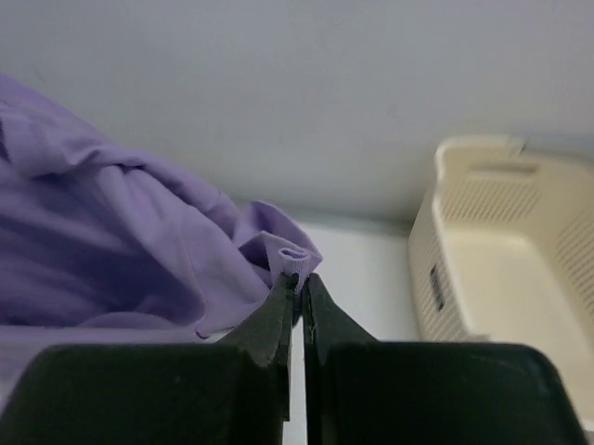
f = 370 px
estimated 3D distance, the surface at (x=520, y=32) to the cream perforated laundry basket at (x=436, y=279): 30.3 cm
